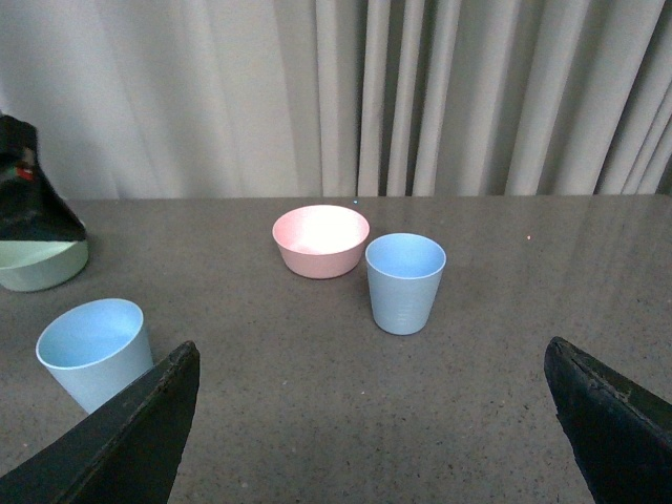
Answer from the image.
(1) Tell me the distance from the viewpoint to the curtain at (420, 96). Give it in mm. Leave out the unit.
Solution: 613
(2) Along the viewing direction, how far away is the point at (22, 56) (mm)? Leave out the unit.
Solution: 596
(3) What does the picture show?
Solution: A pink bowl, two light blue cups and a pale green bowl sit on a dark grey table in front of a pale curtain, with black gripper parts at the edges.
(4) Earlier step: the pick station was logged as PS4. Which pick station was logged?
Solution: PS4
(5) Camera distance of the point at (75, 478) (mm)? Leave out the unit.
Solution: 60
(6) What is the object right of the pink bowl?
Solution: It is a light blue cup.
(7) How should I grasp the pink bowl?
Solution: Gently, by its rim.
